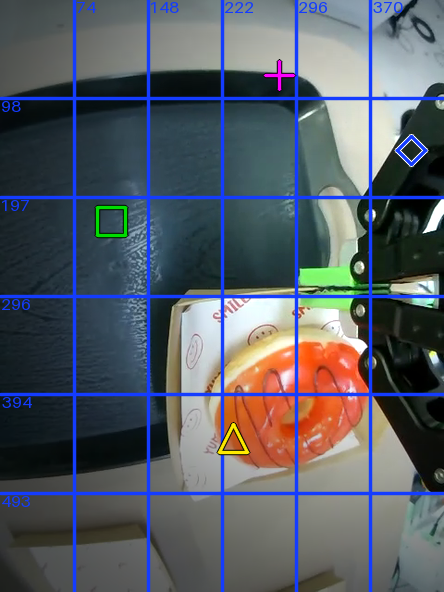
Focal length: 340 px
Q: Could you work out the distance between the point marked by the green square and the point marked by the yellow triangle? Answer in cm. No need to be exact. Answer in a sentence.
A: That's roughly 17cm.
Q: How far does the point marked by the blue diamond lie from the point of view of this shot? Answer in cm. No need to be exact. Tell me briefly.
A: Somewhere near 7cm.
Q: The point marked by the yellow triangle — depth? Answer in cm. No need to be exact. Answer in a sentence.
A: Its depth is about 16cm.
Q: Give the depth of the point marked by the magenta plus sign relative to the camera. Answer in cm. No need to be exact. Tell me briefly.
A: About 23cm from the camera.
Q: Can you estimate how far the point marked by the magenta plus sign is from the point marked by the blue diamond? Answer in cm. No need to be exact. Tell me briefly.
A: Looks like 22cm.
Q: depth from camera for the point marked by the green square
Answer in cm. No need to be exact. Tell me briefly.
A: Maybe 23cm.
